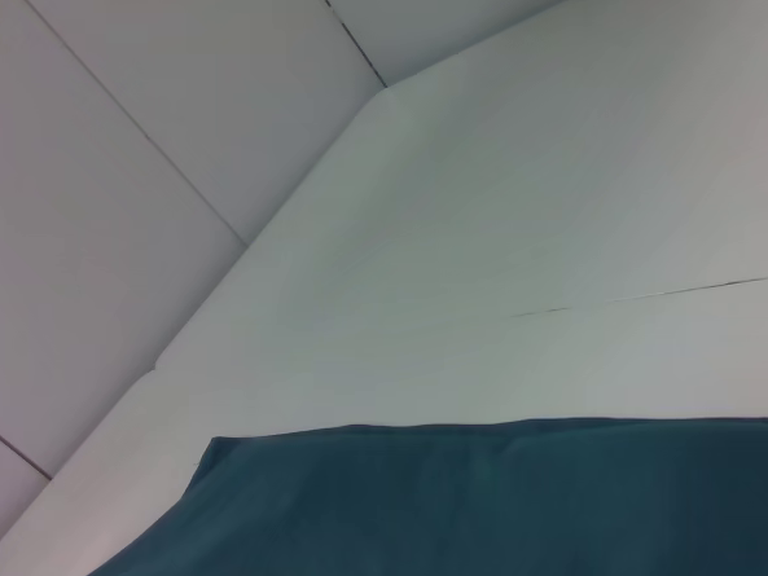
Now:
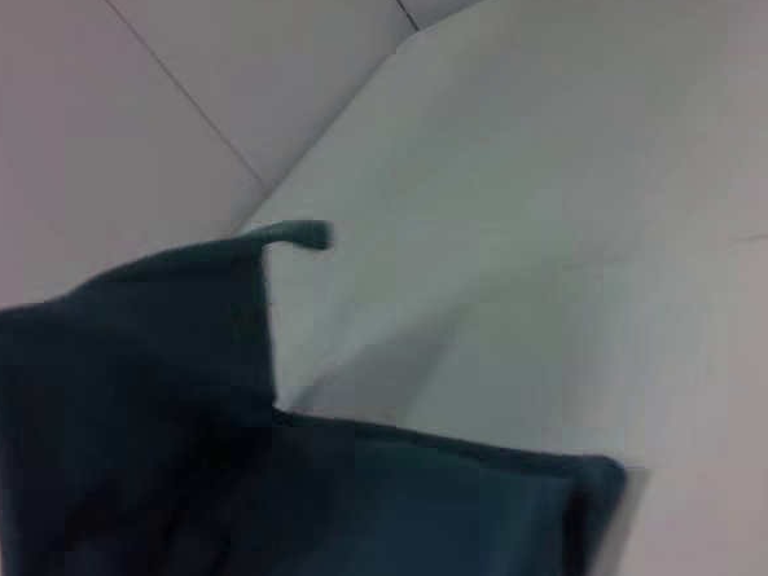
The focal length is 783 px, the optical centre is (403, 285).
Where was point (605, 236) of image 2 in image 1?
[558, 286]
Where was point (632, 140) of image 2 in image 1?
[581, 195]
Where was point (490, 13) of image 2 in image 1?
[452, 71]
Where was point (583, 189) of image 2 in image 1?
[538, 242]
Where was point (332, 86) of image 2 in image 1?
[305, 143]
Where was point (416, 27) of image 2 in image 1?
[384, 84]
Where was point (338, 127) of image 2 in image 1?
[312, 182]
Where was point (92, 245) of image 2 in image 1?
[76, 307]
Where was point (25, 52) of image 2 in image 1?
[7, 126]
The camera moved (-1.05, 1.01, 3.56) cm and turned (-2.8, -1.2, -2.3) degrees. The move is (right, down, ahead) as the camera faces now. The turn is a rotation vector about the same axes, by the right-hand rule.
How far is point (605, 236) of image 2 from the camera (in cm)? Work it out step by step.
Same point in image 1: (558, 286)
Lens distortion: small
Without the rotation = (558, 286) rotated by (2.8, 1.2, 2.3) degrees = (576, 254)
Disparity in x = 576 − 605 = -29 px
Pixels from centre = 576 − 403 = 173 px
Depth = (focal length × move right − pixels from centre × move ahead) ÷ disparity = (783 × (-1.05) − 173 × 3.56) ÷ (-29) = (-822.15 − 615.88) ÷ (-29) = -1438.03 ÷ (-29) = 49.6 cm
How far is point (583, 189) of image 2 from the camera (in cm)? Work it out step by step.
Same point in image 1: (538, 242)
Lens distortion: small
Without the rotation = (538, 242) rotated by (2.8, 1.2, 2.3) degrees = (558, 209)
Disparity in x = 558 − 583 = -25 px
Pixels from centre = 558 − 403 = 155 px
Depth = (focal length × move right − pixels from centre × move ahead) ÷ disparity = (783 × (-1.05) − 155 × 3.56) ÷ (-25) = (-822.15 − 551.8) ÷ (-25) = -1373.95 ÷ (-25) = 55.0 cm
